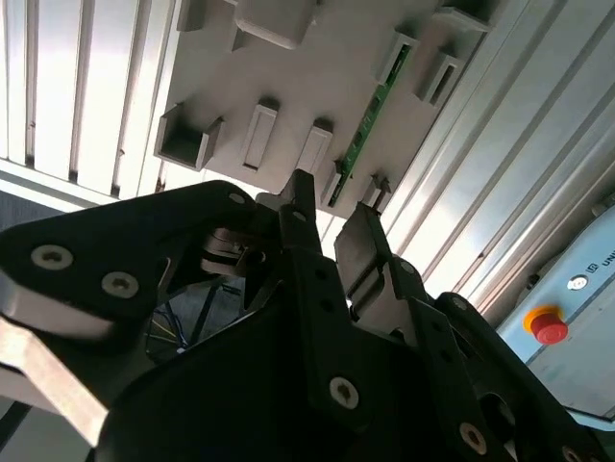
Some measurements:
### Give me the depth of the surface at x=247, y=226.
roughly 4.4 inches

### which one closer to camera, the surface at x=435, y=52 or the surface at x=298, y=262?
the surface at x=298, y=262

### The surface at x=608, y=129 or the surface at x=218, y=297: which one is farther away from the camera?
the surface at x=218, y=297

### Quick one: depth of the surface at x=480, y=72?
roughly 11.5 inches

### If I'm looking through this camera, how far away is the surface at x=599, y=56?
roughly 11.1 inches

